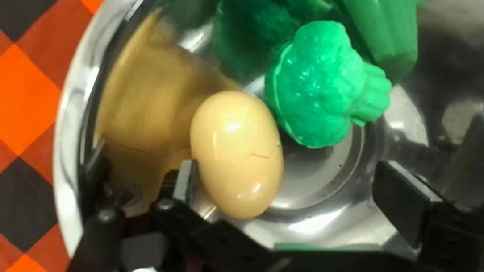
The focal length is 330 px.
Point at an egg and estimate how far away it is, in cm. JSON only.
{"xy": [234, 135], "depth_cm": 13.8}
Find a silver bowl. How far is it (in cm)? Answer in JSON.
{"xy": [331, 176], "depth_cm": 19.1}
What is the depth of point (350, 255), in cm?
9.5
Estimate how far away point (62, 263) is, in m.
0.190
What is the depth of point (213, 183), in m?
0.142
